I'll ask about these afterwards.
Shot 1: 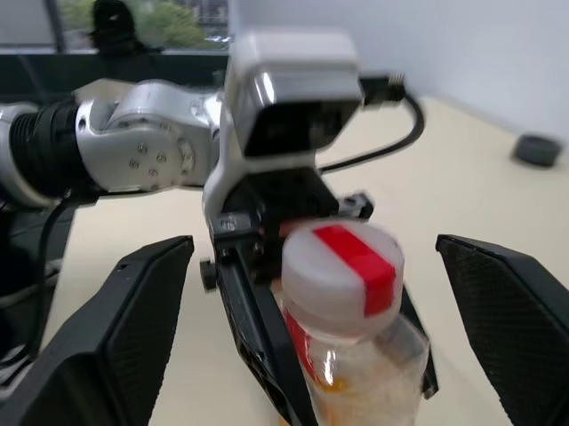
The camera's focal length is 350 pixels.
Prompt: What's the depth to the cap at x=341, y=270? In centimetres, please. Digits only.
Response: 9.4

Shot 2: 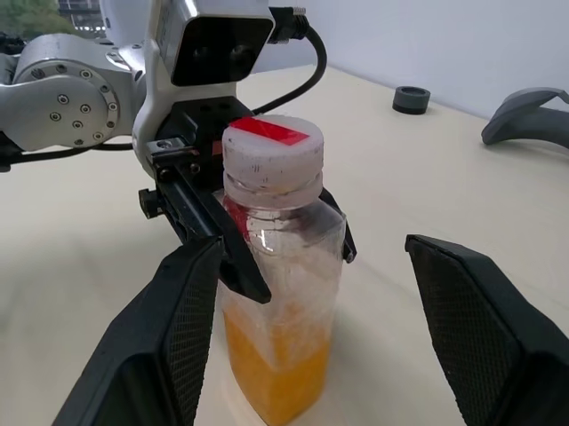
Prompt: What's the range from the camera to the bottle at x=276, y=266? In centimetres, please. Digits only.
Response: 13.2

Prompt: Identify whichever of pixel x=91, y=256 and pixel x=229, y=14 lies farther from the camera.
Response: pixel x=91, y=256

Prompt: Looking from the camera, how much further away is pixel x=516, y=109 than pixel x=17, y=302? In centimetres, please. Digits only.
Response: 22.3

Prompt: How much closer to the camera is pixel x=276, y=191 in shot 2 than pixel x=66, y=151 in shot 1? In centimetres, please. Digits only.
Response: 9.0

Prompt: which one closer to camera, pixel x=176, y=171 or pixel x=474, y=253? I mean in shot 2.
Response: pixel x=474, y=253

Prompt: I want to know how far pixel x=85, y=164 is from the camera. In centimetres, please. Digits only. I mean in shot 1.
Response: 21.4

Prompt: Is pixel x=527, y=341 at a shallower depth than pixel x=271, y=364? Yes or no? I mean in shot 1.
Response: Yes.

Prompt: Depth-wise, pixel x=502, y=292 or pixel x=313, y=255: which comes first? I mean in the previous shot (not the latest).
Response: pixel x=502, y=292

